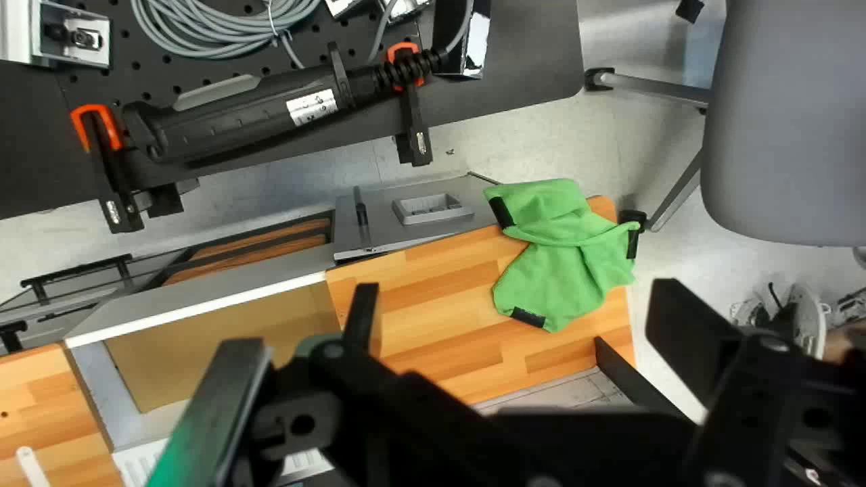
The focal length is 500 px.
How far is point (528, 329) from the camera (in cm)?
70.3
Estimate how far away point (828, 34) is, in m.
0.686
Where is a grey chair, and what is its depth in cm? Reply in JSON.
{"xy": [791, 121], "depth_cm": 71.3}
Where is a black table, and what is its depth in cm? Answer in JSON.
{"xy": [514, 74], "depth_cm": 50.1}
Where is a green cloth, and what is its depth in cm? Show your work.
Position in the image: (562, 264)
Endpoints: (563, 178), (573, 320)
Size in pixels = √((573 − 563)² + (320 − 178)²) = 142 px
Actual size ≈ 19.6 cm
Depth = focal length × actual size ÷ size in pixels = 500 × 19.6 ÷ 142 = 69.0 cm
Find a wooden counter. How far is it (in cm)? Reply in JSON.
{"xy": [433, 305], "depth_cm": 66.9}
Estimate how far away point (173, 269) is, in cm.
95.6
